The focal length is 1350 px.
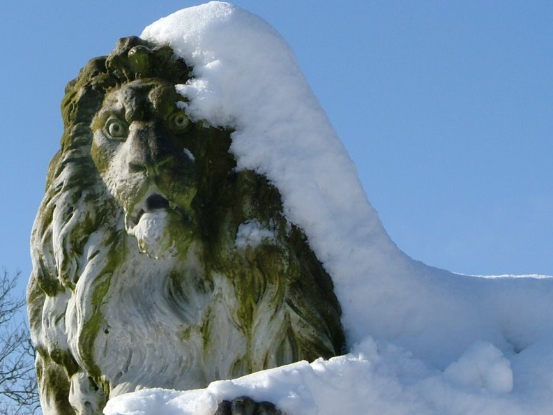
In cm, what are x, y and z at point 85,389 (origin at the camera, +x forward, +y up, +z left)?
(522, -70, 73)

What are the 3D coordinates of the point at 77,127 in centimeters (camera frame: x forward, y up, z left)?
(542, 32, 80)

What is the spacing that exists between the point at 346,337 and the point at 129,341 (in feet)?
2.74

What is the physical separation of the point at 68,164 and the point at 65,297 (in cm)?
53

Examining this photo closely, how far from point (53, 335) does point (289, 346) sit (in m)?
0.95

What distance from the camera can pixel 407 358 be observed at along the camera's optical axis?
5037 mm

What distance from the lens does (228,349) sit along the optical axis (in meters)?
5.17

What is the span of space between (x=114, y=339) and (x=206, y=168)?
75 cm

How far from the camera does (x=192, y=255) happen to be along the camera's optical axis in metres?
5.23

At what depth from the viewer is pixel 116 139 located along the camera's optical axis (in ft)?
17.1

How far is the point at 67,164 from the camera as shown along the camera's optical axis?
17.7ft

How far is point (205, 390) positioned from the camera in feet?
14.9

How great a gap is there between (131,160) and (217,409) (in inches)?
43.2

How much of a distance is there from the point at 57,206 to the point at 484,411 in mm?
1827

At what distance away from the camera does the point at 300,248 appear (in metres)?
5.28

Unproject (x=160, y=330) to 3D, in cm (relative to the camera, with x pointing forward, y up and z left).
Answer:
(515, -47, 44)

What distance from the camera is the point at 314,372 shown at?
4699 mm

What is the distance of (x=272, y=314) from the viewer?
16.8ft
